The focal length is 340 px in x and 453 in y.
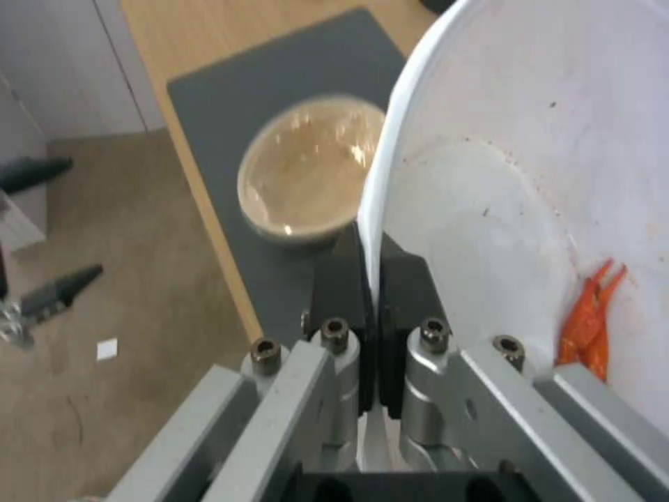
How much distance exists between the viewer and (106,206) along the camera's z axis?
130.9 centimetres

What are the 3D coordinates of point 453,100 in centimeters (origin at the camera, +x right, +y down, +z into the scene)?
(6.3, -5.8, 17.9)

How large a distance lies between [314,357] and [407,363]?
27 mm

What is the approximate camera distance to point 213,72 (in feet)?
1.83

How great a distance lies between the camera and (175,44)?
0.58 metres

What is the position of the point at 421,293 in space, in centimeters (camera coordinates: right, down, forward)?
(2.6, 1.1, 10.4)

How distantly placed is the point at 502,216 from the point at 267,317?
282 mm

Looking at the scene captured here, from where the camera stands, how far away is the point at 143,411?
41.00 inches

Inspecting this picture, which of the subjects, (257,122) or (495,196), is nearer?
(495,196)

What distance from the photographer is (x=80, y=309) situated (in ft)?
3.78

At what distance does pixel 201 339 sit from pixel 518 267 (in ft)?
3.69

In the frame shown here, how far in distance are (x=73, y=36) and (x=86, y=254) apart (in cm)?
57.0

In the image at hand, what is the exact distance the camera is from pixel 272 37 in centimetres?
61.0

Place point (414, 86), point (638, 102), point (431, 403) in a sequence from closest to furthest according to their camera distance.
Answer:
1. point (431, 403)
2. point (414, 86)
3. point (638, 102)

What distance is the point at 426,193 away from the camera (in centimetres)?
18.5

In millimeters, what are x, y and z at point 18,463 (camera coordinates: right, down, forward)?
(-907, 467, 964)

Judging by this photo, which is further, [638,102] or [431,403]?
[638,102]

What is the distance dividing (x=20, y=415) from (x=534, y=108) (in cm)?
141.1

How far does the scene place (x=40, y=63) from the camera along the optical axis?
1193 mm

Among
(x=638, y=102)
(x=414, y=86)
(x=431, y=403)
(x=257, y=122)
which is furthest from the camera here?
(x=257, y=122)

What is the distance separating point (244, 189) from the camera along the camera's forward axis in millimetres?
397

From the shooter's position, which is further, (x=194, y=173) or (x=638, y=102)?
(x=194, y=173)

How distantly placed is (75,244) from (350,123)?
1.25 meters
